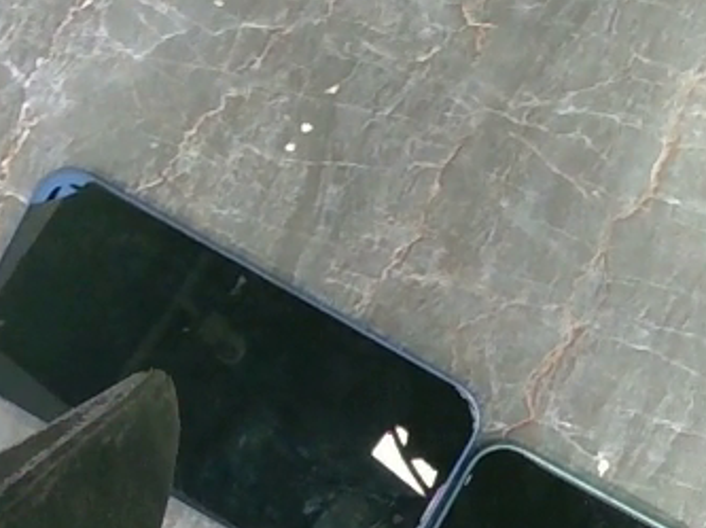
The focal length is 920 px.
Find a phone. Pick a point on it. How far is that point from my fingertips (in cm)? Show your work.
Where the fingertips would meet: at (449, 397), depth ~ 14.9 cm
Phone: at (325, 427), depth ~ 26.9 cm
Ahead = object depth - fingertip depth = 26.9 - 14.9 = 12.0 cm
Right of the fingertips ~ -3.8 cm
Down from the fingertips ~ 2.4 cm
Distance = sqrt(ahead**2 + right**2 + down**2) = sqrt(12.0**2 + (-3.8)**2 + 2.4**2) = 12.8 cm
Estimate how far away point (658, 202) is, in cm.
26.8
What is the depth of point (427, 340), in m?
0.272
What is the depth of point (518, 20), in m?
0.267
